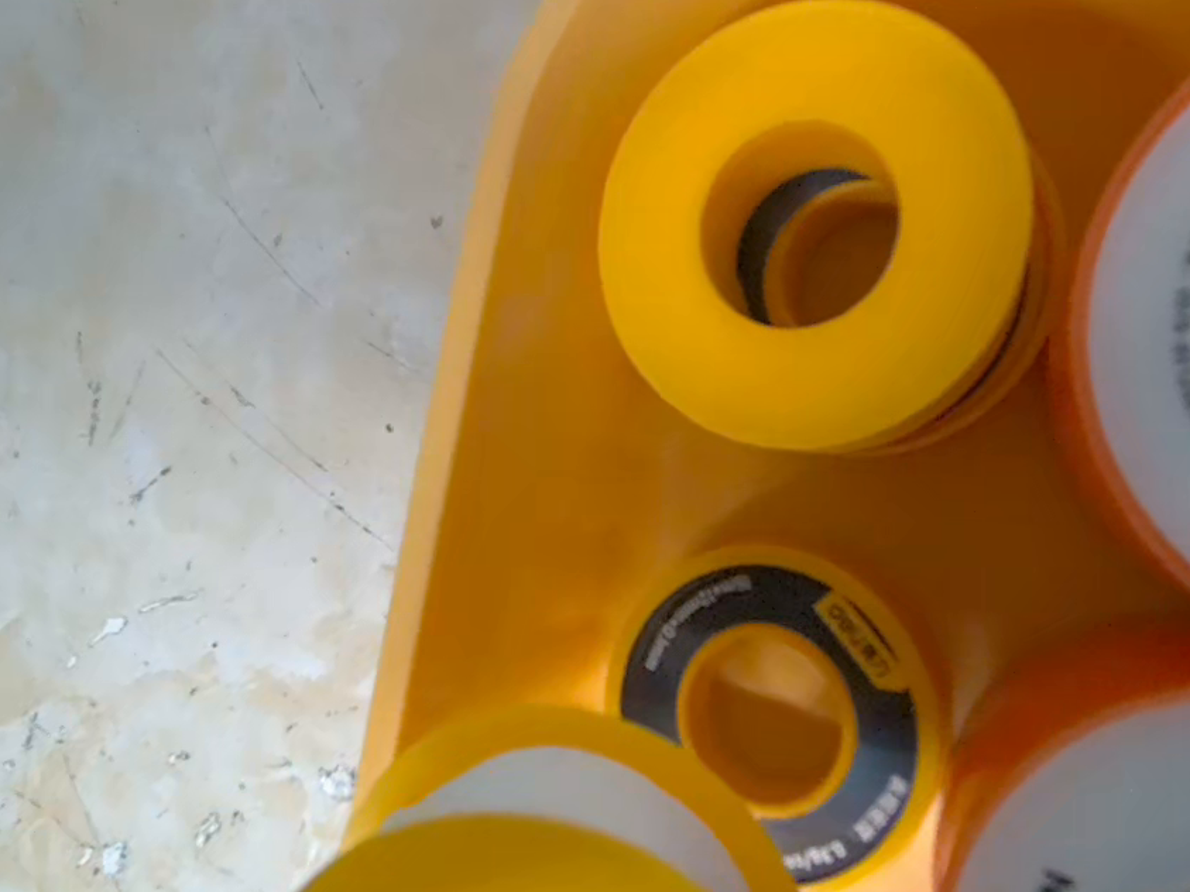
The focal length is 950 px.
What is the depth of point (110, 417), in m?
0.254
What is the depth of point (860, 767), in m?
0.147
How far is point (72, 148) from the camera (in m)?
0.266
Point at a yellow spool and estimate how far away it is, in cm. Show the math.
Pixel: (826, 86)
Opposite edges: (599, 224), (1036, 224)
Size in pixels = 1036 − 599 = 437 px
Real size ≈ 5.6 cm
Distance = focal length × real size ÷ size in pixels = 950 × 5.6 ÷ 437 = 12.2 cm
